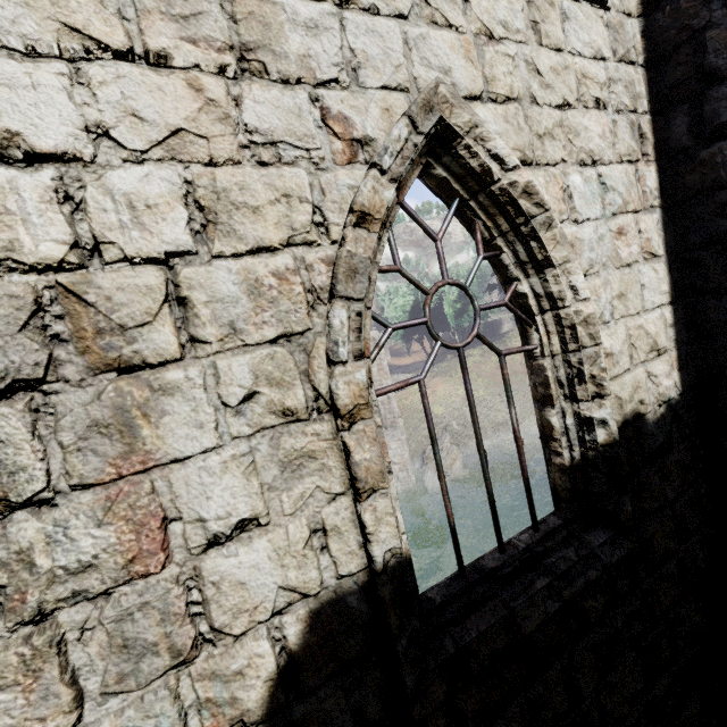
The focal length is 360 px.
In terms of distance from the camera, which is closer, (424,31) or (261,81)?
(261,81)

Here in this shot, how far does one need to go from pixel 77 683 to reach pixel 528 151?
3.65m

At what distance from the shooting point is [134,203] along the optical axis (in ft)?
4.87

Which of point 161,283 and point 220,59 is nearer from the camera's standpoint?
point 161,283

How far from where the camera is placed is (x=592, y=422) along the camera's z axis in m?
2.69

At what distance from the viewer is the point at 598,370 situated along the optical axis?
269cm

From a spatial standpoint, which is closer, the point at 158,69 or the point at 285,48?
the point at 158,69

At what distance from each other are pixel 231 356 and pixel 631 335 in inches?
122

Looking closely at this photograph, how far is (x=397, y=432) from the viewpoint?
79.1ft

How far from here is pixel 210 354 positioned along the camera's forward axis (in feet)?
5.21

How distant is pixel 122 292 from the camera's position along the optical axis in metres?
1.45

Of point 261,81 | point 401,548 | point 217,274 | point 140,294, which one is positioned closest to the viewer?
point 140,294

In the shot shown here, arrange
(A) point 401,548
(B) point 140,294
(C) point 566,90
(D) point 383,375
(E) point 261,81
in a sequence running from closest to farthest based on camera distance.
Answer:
(B) point 140,294 → (E) point 261,81 → (A) point 401,548 → (C) point 566,90 → (D) point 383,375

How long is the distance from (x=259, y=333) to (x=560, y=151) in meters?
2.60

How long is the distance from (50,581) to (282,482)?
882mm

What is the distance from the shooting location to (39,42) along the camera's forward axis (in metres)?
1.37

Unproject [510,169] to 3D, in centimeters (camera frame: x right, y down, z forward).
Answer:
(96, -126, 237)

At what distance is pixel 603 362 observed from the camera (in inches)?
106

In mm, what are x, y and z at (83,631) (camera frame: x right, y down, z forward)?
(-1049, 1002, 1361)

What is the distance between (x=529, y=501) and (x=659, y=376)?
1.67 metres

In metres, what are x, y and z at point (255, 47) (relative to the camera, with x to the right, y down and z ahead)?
(-0.51, -1.50, 1.72)

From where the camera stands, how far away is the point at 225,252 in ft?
5.35

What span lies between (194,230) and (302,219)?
0.50 metres
